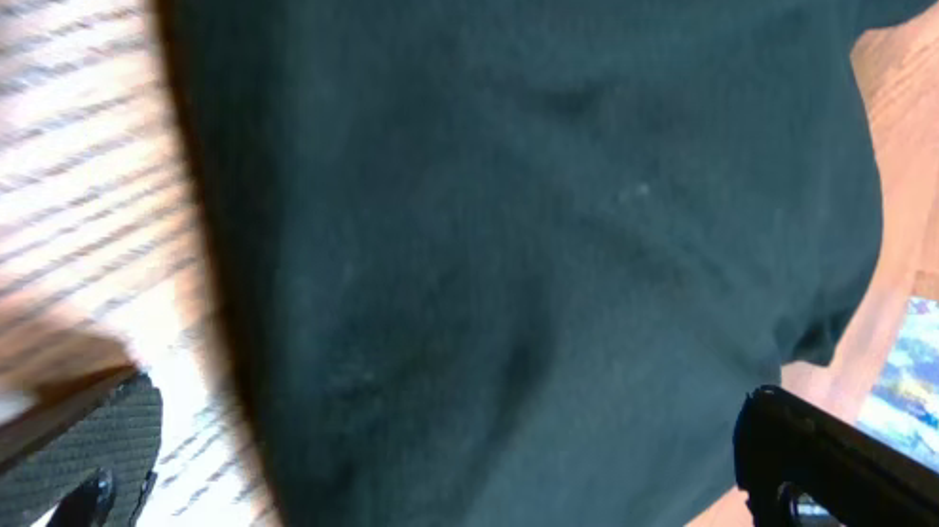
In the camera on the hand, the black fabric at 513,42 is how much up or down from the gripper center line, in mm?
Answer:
up 45 mm
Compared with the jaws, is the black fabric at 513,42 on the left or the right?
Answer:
right
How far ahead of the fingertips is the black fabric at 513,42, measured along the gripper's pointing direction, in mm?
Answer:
49 mm
